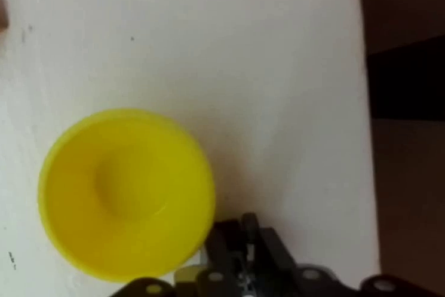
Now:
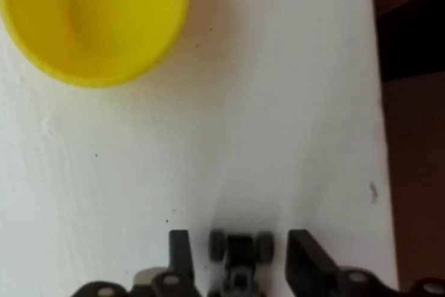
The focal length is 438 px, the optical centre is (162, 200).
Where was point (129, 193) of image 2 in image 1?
out of view
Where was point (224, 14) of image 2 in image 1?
[237, 187]
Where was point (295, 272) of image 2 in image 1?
on the gripper
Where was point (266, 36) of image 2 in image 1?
[275, 206]
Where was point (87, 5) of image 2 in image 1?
[113, 182]
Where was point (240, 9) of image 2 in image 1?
[252, 183]
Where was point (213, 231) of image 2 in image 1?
out of view
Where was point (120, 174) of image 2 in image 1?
out of view
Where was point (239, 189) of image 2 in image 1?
out of view
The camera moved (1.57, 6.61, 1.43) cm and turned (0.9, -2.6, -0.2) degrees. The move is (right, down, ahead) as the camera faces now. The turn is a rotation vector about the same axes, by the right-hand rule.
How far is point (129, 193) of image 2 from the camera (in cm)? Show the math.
Same point in image 1: out of view, so can't triangulate
Estimated depth ≈ 17.6 cm
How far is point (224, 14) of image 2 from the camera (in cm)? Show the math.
Same point in image 1: (237, 187)
Lens distortion: small
With the camera's turn undone = (237, 187) rotated by (-0.9, 2.6, 0.2) degrees = (258, 194)
Disparity in y = 194 − 14 = 180 px
Pixels from centre = 194 − 200 = -6 px
Depth = (focal length × move down − pixels from centre × move ahead) / disparity = (438 × 6.61 − (-6) × 1.43) / 180 = (2895.18 − (-8.58)) / 180 = 2903.76 / 180 = 16.1 cm
